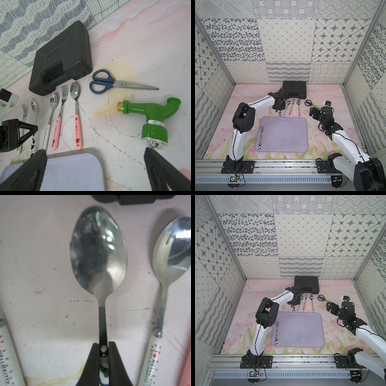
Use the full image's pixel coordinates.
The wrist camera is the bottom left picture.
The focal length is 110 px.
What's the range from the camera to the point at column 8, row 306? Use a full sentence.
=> The depth of the point at column 8, row 306 is 11.3 centimeters.
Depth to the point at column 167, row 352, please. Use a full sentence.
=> From where the picture was taken, the point at column 167, row 352 is about 10.6 centimeters away.
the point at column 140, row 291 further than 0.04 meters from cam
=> Yes.
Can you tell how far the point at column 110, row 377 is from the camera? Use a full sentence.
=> The point at column 110, row 377 is at a depth of 6.3 centimeters.
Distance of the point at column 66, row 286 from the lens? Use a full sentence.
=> The depth of the point at column 66, row 286 is 10.5 centimeters.
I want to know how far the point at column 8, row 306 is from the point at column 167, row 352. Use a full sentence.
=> Taking depth into account, the point at column 8, row 306 and the point at column 167, row 352 are 16.7 centimeters apart.
